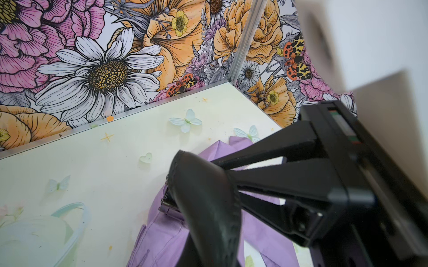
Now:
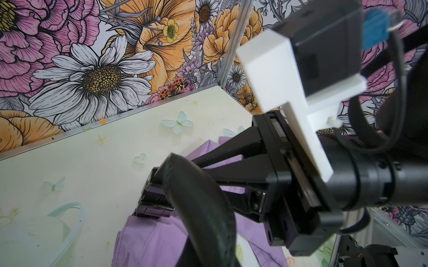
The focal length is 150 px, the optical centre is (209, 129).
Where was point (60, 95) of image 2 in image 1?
[66, 91]
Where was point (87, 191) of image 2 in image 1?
[91, 191]
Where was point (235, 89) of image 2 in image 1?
[246, 86]
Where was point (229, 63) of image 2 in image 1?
[241, 58]
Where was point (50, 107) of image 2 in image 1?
[57, 103]
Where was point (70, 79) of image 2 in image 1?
[76, 75]
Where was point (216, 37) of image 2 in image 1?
[228, 30]
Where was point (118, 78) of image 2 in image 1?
[124, 74]
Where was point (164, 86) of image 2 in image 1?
[173, 82]
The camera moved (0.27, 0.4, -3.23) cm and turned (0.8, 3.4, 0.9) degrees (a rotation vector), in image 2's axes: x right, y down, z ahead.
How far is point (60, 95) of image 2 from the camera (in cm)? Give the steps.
Same point in image 1: (66, 91)
Lens distortion: small
Without the rotation = (66, 91) rotated by (-0.8, -3.4, -0.9) degrees = (48, 93)
Shift in x = 48 - 60 = -12 px
Pixels from centre = 48 - 209 = -161 px
Depth = (focal length × move right - pixels from centre × move ahead) / shift = (150 × 0.27 - (-161) × (-3.23)) / (-12) = (40.5 - 520.03) / (-12) = -479.53 / (-12) = 40.0 cm
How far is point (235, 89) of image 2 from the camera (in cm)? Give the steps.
Same point in image 1: (246, 86)
Lens distortion: small
Without the rotation = (246, 86) rotated by (-0.8, -3.4, -0.9) degrees = (236, 88)
Shift in x = 236 - 235 = 1 px, too small to triangulate
Estimated depth ≈ 84.7 cm
